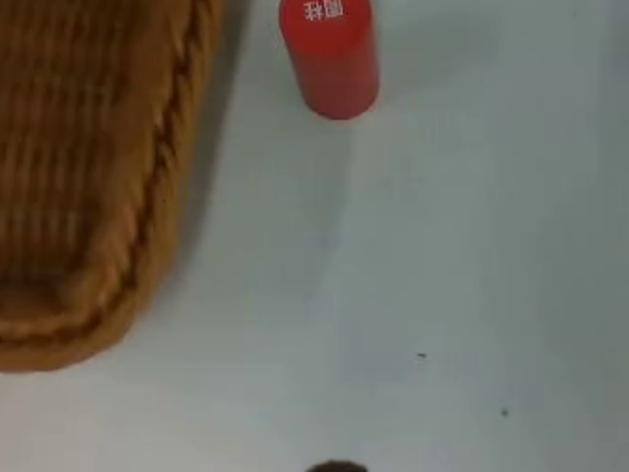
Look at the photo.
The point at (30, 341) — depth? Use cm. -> Around 34.3cm
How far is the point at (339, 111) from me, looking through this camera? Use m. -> Around 0.404m
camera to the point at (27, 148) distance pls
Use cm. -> Around 41.1cm
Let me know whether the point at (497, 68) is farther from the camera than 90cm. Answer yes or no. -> No
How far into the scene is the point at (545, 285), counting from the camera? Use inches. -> Around 15.3in
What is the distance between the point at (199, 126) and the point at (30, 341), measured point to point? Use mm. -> Around 111mm
